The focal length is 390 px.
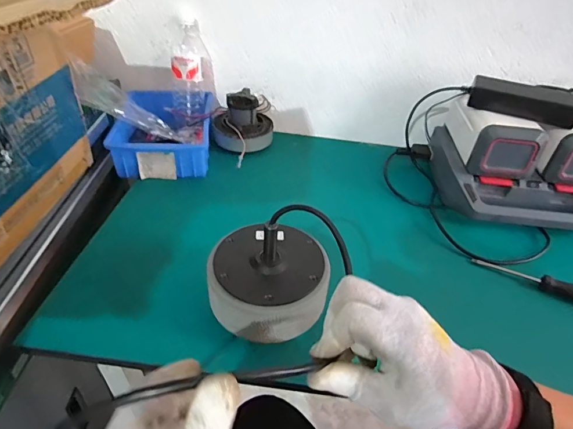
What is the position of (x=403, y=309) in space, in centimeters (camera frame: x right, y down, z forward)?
(8.1, 6.6, 26.5)

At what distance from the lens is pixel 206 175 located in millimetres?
753

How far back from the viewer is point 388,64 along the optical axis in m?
0.796

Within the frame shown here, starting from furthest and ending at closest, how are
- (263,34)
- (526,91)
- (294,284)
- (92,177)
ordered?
(263,34), (92,177), (526,91), (294,284)

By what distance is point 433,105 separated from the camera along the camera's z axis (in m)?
0.820

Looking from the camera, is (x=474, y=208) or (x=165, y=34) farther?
(x=165, y=34)

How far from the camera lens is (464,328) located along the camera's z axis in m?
0.590

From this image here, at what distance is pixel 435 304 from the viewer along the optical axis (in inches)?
23.57

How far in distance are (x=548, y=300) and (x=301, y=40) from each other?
0.651 m

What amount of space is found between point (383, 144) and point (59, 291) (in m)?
0.699

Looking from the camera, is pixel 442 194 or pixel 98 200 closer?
pixel 442 194

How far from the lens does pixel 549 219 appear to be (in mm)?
656

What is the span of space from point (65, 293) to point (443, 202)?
2.069ft

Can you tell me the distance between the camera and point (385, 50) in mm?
781

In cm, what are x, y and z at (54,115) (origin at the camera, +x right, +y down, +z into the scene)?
(-25.5, -10.9, 43.6)

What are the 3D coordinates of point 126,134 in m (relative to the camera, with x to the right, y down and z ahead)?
(-0.325, -0.164, 0.805)

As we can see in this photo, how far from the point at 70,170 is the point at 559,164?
2.481 feet

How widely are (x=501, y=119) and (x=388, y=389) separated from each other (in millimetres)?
573

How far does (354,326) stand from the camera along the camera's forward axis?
0.255 metres

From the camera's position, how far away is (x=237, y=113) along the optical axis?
0.810 metres

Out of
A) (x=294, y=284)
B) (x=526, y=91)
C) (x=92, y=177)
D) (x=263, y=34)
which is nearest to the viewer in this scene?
(x=294, y=284)

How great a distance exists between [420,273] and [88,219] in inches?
27.09

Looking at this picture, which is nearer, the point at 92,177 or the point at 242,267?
the point at 242,267
